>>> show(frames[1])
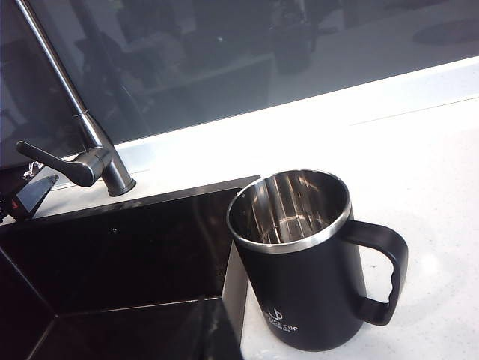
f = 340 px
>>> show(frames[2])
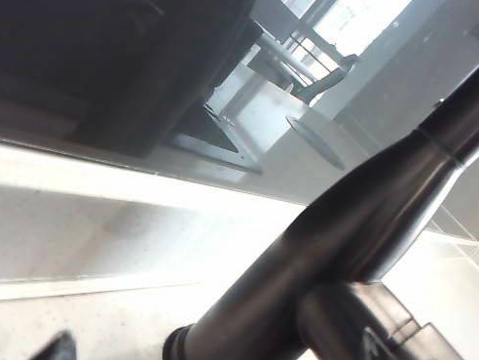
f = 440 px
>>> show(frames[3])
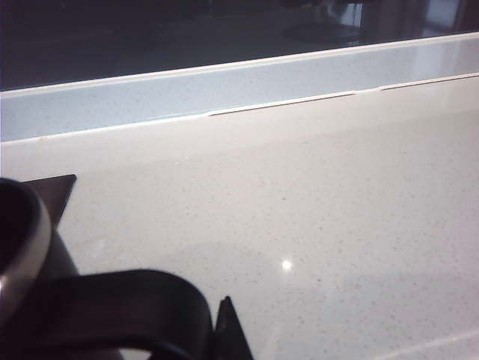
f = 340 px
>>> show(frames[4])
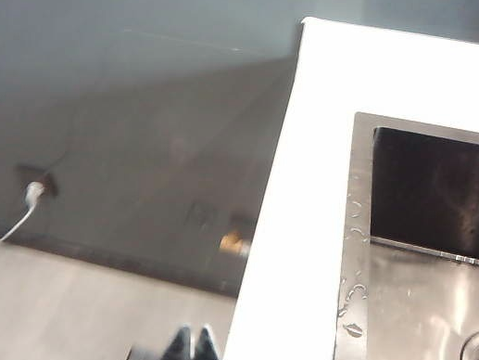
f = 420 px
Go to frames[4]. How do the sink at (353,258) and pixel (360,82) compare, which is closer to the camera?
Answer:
The sink at (353,258)
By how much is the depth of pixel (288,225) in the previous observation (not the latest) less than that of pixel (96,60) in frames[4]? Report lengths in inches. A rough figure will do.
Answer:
19 in
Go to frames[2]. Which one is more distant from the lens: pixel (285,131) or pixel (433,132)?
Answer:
Pixel (285,131)
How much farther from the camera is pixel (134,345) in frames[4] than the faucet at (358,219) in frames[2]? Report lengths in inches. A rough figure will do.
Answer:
36 in
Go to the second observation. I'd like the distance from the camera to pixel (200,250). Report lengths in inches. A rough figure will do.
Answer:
9 in
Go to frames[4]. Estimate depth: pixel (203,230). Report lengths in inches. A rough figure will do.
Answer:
40 in
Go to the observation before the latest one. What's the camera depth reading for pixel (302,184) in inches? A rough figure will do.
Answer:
11 in
